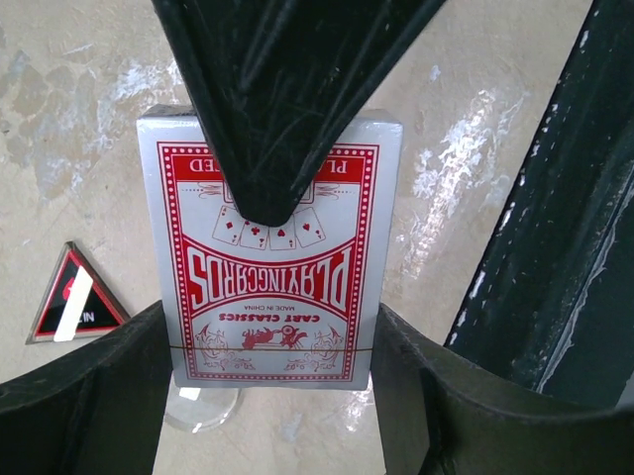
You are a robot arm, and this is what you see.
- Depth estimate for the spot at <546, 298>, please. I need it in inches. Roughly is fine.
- 11 inches
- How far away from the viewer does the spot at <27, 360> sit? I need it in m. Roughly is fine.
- 0.26 metres
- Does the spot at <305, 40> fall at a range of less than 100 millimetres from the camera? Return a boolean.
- true
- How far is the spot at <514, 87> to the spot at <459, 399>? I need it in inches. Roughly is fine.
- 10 inches
